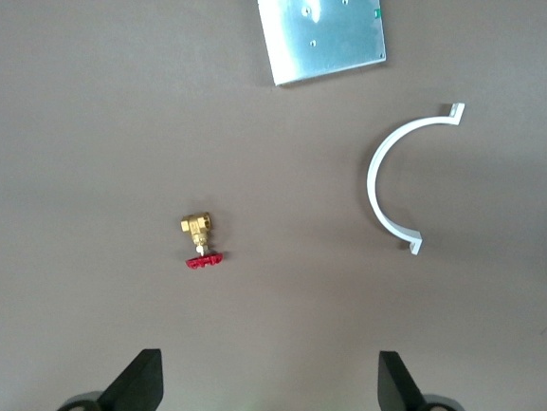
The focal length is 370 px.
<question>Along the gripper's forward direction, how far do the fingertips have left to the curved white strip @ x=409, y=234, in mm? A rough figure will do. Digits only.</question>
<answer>338</answer>
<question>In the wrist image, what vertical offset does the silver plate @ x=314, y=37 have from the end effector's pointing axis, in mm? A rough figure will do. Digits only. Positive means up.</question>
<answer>258</answer>
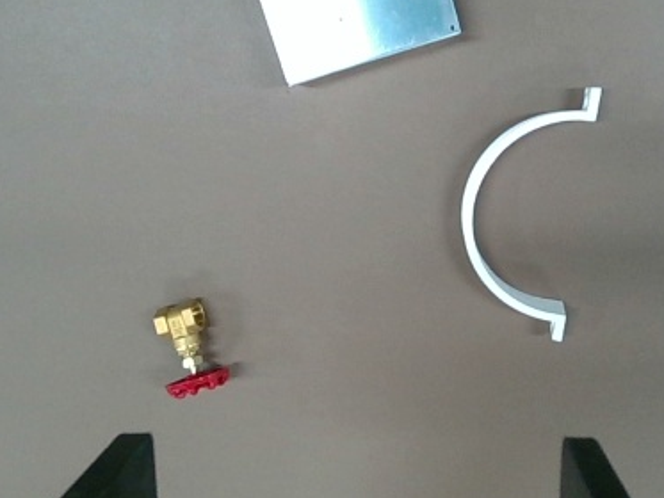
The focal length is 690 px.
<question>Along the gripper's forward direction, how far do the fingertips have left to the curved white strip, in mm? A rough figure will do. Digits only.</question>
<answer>379</answer>
